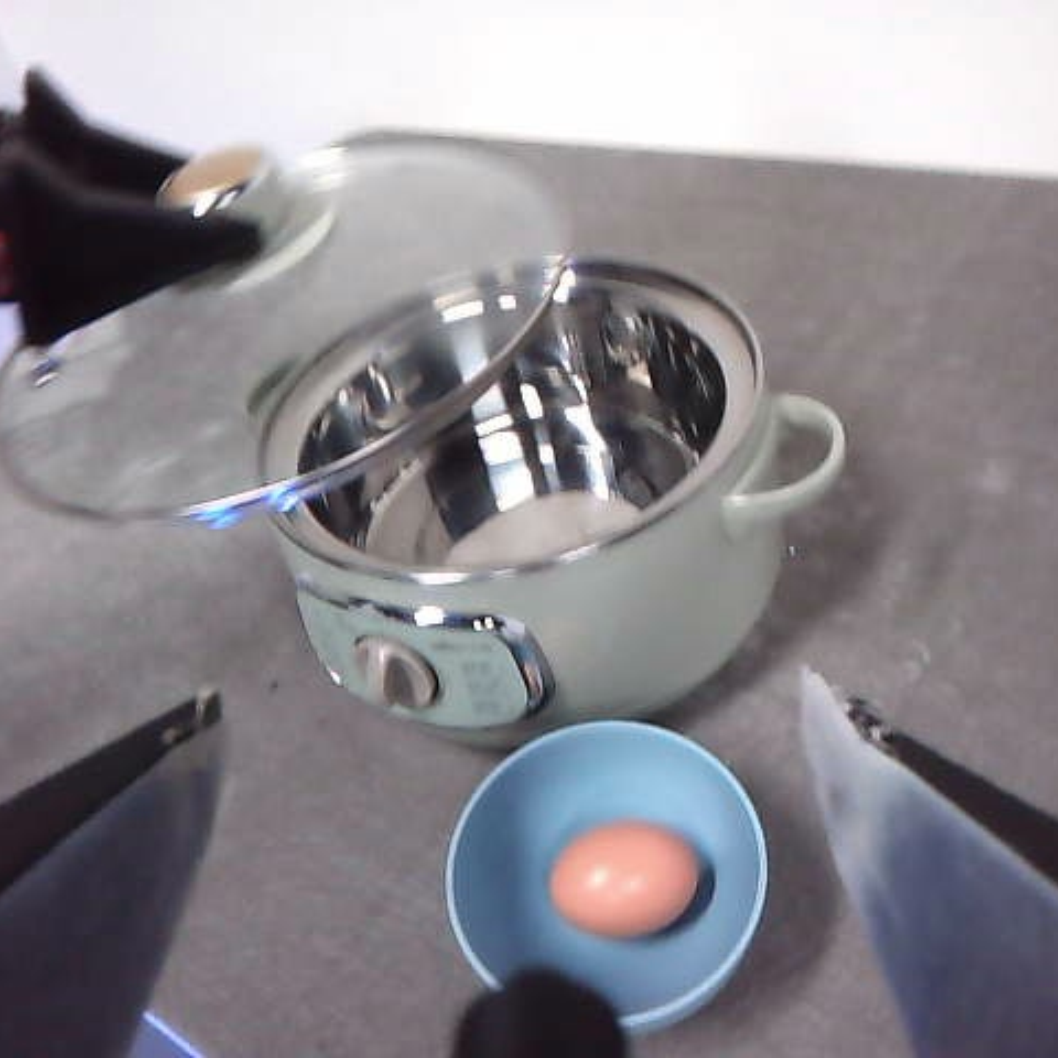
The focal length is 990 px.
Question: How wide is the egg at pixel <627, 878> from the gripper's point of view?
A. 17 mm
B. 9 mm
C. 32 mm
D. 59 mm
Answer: D.

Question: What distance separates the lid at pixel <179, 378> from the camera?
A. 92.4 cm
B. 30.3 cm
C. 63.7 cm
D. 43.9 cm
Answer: D.

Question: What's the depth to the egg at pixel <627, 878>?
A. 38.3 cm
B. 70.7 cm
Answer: A.

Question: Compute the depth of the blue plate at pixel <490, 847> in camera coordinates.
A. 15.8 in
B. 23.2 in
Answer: A.

